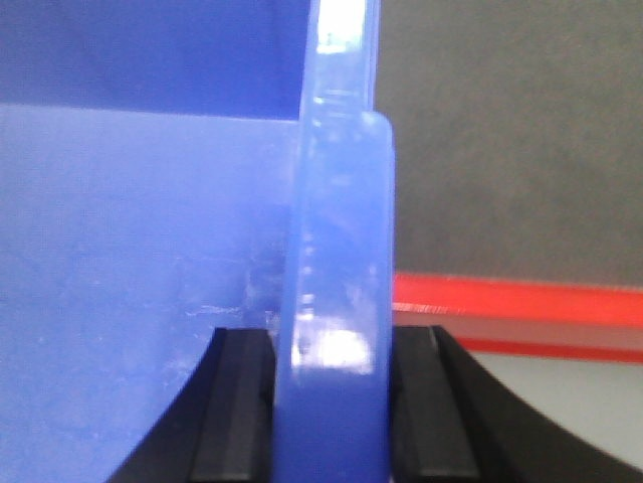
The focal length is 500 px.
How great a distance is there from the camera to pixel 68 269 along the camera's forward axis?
0.281 meters

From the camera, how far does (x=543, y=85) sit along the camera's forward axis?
0.563 m

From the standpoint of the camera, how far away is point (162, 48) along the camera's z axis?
25.9 cm

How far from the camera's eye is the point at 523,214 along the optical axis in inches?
18.66

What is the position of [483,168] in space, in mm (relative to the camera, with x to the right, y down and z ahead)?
(164, -56, 501)

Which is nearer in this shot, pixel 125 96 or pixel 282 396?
pixel 282 396

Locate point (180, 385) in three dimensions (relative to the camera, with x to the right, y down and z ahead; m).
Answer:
(-0.071, 0.082, 0.253)

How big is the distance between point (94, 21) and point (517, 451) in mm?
257

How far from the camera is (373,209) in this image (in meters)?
0.102

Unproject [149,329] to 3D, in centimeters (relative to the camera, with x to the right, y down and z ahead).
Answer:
(-9.1, 5.6, 26.7)

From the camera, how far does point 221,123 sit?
1.013ft

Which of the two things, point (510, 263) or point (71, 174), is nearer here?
point (71, 174)

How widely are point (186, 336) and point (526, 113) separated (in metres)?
0.444

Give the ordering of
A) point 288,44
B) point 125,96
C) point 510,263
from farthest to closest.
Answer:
point 510,263 → point 125,96 → point 288,44

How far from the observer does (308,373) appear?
9.0cm

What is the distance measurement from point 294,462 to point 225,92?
236 millimetres

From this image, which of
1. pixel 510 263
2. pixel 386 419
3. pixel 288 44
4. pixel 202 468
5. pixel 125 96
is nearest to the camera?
pixel 202 468

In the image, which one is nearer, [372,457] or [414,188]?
[372,457]

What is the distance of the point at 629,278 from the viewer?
449 millimetres

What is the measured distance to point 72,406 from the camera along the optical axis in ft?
0.835

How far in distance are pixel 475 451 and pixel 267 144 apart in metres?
0.253

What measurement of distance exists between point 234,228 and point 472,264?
0.249 metres

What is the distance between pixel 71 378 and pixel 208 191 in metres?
0.122
